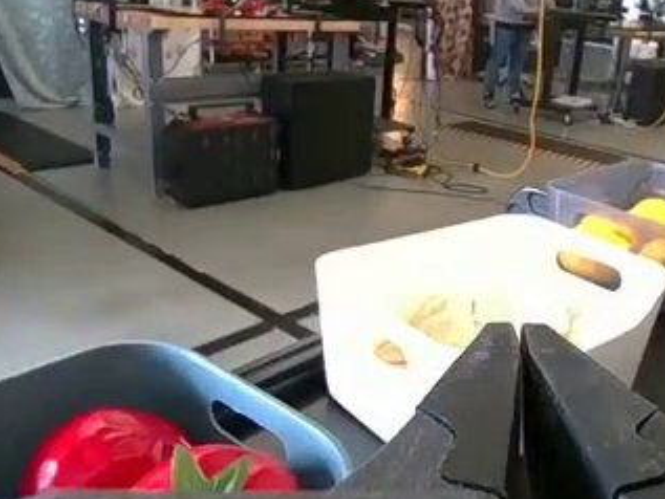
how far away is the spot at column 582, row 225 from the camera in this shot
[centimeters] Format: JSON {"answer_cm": 55.6}
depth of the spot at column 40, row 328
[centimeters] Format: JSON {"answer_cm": 234.2}
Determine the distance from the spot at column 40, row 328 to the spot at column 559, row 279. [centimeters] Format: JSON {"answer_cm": 216.4}
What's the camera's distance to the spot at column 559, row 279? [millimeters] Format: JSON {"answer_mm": 469}
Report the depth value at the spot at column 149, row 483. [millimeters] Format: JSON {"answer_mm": 255}
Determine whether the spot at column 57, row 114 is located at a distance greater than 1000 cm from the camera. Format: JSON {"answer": false}
